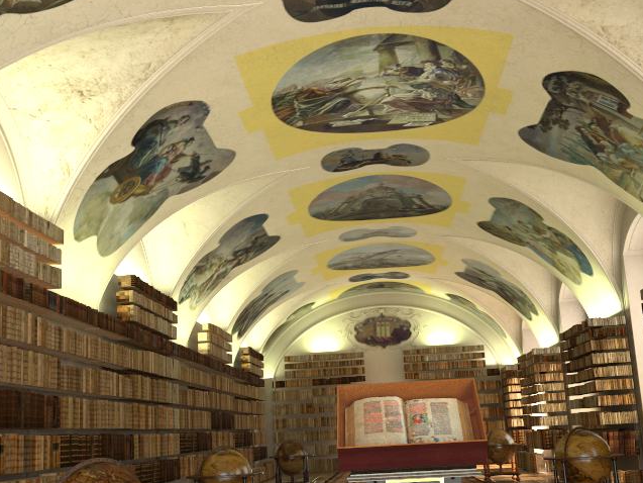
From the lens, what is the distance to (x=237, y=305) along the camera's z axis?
2917 cm

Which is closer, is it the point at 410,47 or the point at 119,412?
the point at 410,47

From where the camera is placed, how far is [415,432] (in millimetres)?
7574

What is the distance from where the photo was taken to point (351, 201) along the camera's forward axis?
23.6 metres

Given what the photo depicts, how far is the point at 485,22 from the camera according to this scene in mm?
13151

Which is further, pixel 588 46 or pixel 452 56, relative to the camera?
pixel 452 56

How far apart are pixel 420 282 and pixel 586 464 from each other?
22.4 metres

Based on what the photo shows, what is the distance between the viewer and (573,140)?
16.4 meters

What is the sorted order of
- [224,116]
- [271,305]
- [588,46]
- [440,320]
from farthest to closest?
[440,320]
[271,305]
[224,116]
[588,46]

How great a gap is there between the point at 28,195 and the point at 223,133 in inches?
150

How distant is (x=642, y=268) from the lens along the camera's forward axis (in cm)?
2088

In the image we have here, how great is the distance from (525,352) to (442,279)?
194 inches

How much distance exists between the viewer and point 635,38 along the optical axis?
41.3 ft

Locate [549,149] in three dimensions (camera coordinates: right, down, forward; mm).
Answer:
(4423, -1791, 17356)

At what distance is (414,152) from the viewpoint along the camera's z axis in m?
19.6

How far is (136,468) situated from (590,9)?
37.4 feet

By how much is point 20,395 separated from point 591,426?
19186mm

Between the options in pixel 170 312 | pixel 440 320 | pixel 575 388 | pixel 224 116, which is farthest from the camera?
pixel 440 320

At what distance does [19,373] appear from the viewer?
1180cm

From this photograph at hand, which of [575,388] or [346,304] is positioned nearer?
[575,388]

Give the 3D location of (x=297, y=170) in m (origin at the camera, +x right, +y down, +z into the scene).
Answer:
(-0.54, -1.58, 19.87)

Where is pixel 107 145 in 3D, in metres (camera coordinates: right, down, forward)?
(-3.33, -1.50, 13.90)

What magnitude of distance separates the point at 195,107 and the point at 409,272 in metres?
20.8
